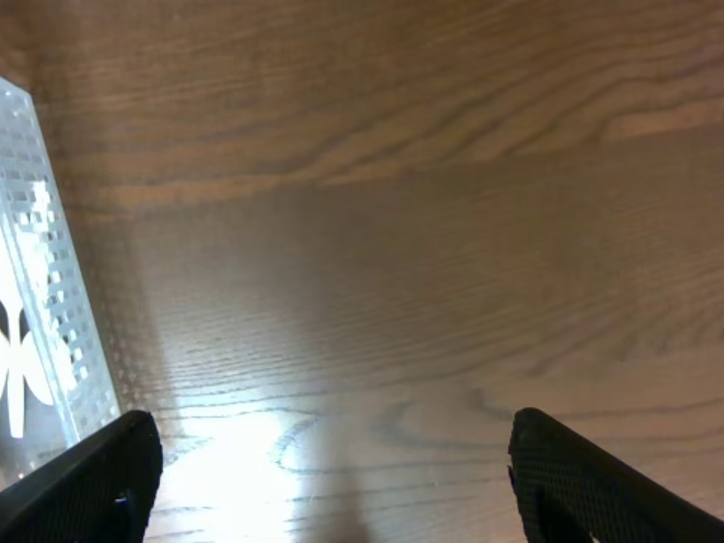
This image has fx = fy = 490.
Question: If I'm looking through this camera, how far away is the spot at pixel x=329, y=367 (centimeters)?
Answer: The estimated depth of the spot at pixel x=329, y=367 from the camera is 39 centimeters.

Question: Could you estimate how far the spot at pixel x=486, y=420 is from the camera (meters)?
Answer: The spot at pixel x=486, y=420 sits 0.41 meters from the camera.

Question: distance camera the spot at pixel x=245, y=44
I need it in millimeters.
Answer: Relative to the camera, the spot at pixel x=245, y=44 sits at a depth of 346 millimeters.

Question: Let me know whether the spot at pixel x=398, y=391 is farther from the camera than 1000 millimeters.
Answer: no

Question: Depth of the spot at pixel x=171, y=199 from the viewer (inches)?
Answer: Along the camera's viewing axis, the spot at pixel x=171, y=199 is 14 inches out.

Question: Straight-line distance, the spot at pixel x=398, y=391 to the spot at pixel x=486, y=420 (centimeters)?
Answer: The distance of the spot at pixel x=398, y=391 from the spot at pixel x=486, y=420 is about 8 centimeters.

